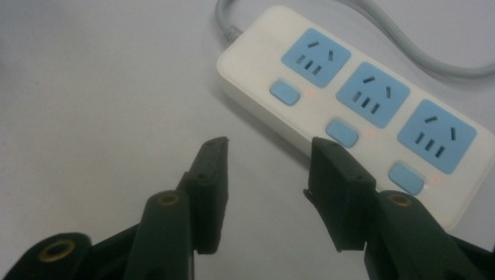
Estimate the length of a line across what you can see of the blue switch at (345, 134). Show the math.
True size ~ 1.8 cm
Edge pixels: (328, 123), (356, 141)
Size in pixels = sqrt((356 - 328)**2 + (141 - 123)**2) = 33 px
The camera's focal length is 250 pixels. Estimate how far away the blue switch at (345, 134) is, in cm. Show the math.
Depth = focal length * true size / size in pixels = 250 * 1.8 / 33 = 13.6 cm
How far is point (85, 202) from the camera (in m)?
0.17
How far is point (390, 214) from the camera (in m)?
0.06
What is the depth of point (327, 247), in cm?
15.6
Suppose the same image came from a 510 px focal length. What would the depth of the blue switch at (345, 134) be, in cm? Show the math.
Depth = focal length * true size / size in pixels = 510 * 1.8 / 33 = 27.8 cm
